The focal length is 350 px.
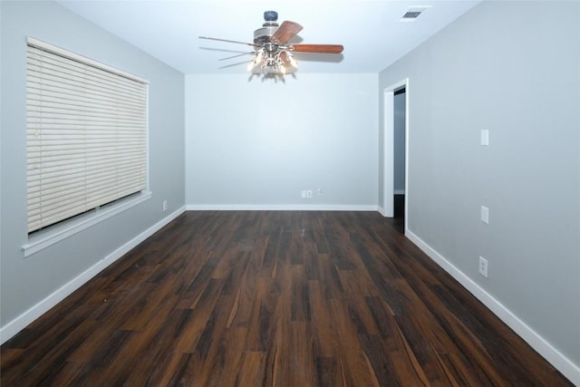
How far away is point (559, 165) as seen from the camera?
1934 mm

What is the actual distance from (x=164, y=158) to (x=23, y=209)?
284 cm

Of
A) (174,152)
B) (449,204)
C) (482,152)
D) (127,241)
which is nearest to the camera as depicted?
(482,152)

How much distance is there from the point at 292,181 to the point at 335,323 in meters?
3.96

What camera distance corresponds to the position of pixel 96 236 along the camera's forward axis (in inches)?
131

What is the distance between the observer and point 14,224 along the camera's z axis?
2.31 metres

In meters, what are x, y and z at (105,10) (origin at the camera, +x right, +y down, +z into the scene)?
(-1.57, -1.56, 2.96)

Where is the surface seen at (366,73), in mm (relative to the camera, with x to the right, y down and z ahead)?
(1300, -2030, 5918)

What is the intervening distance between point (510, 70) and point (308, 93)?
393 cm

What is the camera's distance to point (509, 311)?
94.1 inches

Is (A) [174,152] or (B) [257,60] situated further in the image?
(A) [174,152]

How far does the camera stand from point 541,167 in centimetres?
208

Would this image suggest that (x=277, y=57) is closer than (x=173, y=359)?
No

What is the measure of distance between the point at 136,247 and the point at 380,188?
395 cm

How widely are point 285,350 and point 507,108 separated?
2.20m

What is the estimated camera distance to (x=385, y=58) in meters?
4.79

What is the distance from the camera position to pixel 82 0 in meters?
2.74

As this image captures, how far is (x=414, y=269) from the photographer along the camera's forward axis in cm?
341

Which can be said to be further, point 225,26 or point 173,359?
point 225,26

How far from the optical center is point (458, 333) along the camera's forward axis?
227 cm

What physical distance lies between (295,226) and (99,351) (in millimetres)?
3330

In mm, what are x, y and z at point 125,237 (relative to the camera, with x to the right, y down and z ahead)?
(-1863, 503, 3949)

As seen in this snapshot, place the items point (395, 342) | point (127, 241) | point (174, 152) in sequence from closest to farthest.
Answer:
point (395, 342)
point (127, 241)
point (174, 152)
